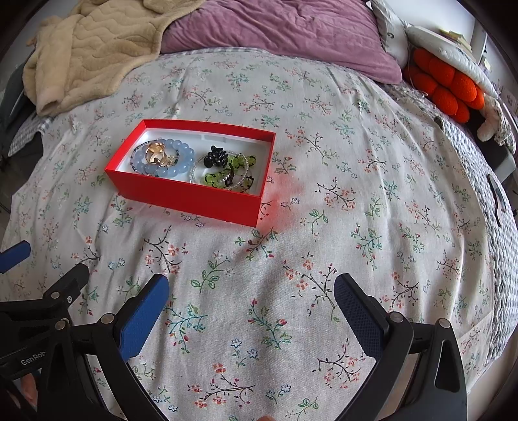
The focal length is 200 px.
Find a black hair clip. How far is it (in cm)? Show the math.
Position in the image: (218, 157)
Edges: (205, 156), (228, 156)
Apparent size = 228 - 205 = 23 px
Real size ~ 2.4 cm
Distance from the camera = focal length * real size / apparent size = 200 * 2.4 / 23 = 20.9 cm
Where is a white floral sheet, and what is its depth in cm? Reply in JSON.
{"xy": [369, 193], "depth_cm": 23.7}
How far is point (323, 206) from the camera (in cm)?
22.8
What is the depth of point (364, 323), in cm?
6.9
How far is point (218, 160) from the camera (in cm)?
20.1
